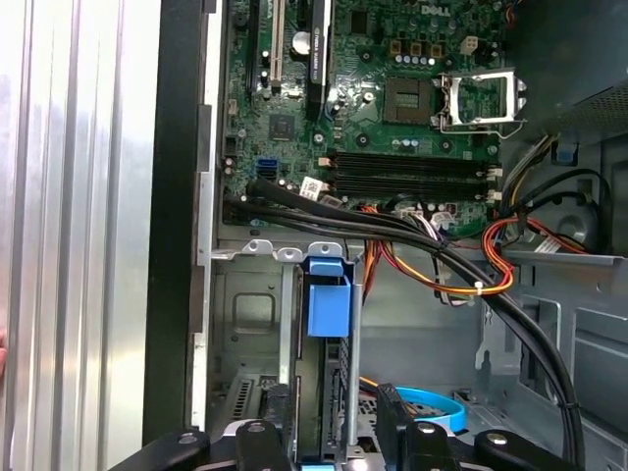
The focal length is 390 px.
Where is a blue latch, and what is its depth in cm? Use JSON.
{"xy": [330, 301], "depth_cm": 20.1}
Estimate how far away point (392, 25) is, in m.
0.347
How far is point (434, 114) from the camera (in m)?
0.348
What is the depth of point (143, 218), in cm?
34.1
